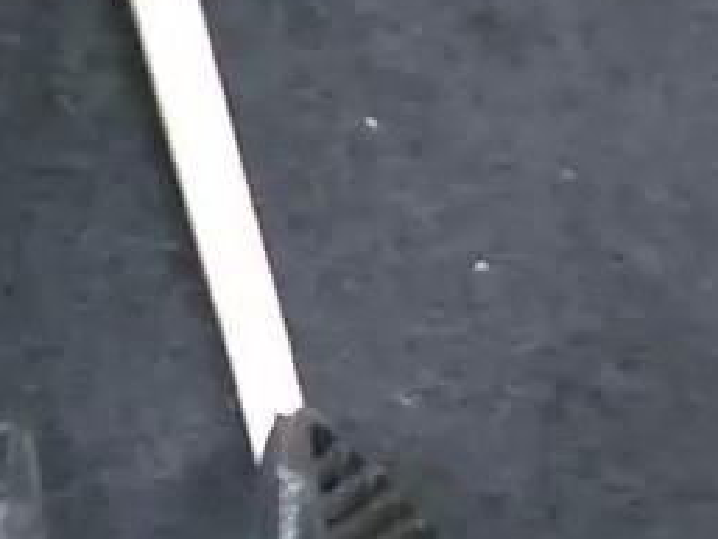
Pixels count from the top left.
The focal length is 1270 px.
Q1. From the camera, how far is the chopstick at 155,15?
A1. roughly 122 millimeters

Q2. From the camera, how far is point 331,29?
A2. roughly 127 millimeters

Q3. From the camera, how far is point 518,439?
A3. roughly 142 millimeters

